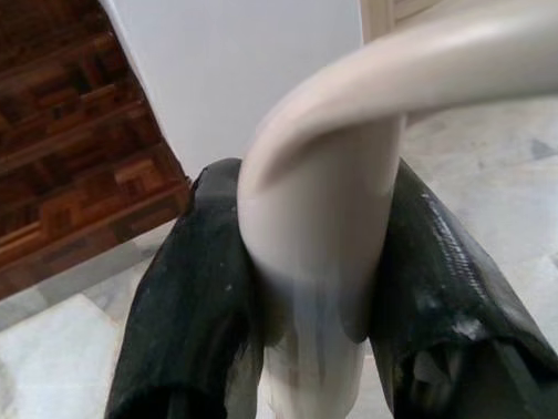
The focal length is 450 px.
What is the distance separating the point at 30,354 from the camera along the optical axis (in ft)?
3.246

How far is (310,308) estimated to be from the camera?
67 mm

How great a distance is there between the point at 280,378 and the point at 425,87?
5.8 cm

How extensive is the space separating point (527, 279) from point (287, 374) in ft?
3.065

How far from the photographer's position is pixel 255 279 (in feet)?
0.213

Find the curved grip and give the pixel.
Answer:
(344, 146)

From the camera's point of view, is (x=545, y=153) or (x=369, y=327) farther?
(x=545, y=153)

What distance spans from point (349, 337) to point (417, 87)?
4.1 cm

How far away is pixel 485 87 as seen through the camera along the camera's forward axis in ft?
0.208

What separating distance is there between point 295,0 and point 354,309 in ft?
3.223

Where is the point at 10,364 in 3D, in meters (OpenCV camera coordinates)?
(-0.602, 0.346, 0.982)

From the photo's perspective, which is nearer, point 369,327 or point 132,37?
point 369,327

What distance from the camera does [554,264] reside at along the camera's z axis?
0.892 metres

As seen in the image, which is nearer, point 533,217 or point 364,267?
point 364,267

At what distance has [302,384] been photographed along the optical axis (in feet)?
0.282

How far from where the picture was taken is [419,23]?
68 mm

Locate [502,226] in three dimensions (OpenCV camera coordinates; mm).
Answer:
(471, 35, 972)

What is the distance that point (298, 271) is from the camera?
62mm
